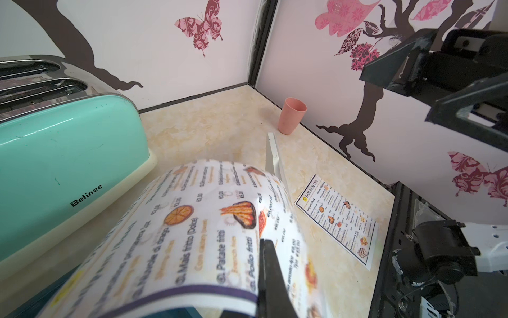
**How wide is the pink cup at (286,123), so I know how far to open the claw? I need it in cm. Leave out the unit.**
6.9

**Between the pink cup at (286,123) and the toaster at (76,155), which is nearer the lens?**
toaster

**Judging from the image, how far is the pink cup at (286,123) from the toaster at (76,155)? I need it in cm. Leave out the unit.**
51.5

